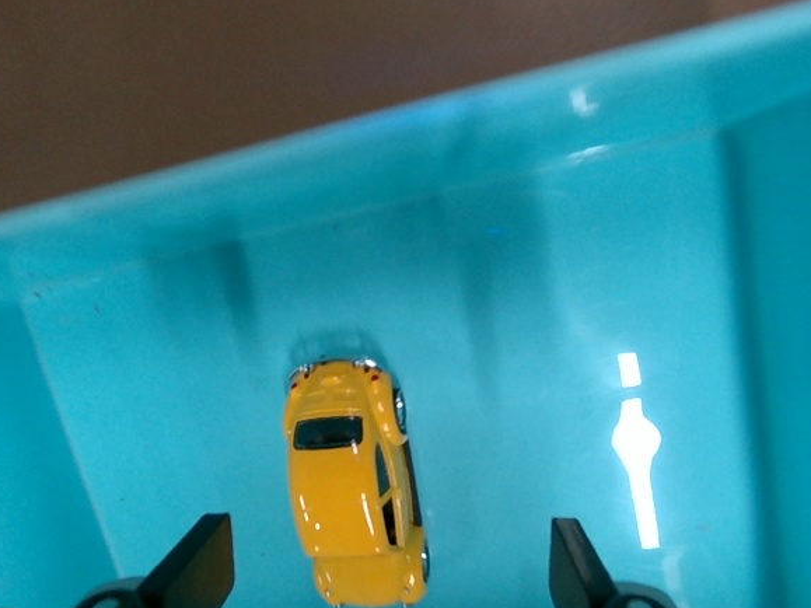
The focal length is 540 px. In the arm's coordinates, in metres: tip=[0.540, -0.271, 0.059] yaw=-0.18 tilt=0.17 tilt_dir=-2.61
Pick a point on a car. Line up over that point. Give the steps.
Car: at (355, 482)
Where the gripper would land: (425, 440)
Error right in the image ≈ -0.020 m
Error up in the image ≈ -0.001 m
Image right, in the arm's axes = (cos(yaw), sin(yaw)) = (cos(-0.18), sin(-0.18)) = (0.984, -0.179)
Image up, in the arm's axes = (-sin(yaw), cos(yaw)) = (0.179, 0.984)
Move = error right · image right + error up · image up = -0.020 · (0.984, -0.179) + (-0.001) · (0.179, 0.984) = (-0.020, 0.003) m
Target = tip + move = (0.540, -0.271) + (-0.020, 0.003) = (0.520, -0.268) m
Distance to move = √((-0.020)² + 0.003²) = 0.02022 m
Already lined up (within 0.02 m)? 0.02022 ≥ 0.02, so no
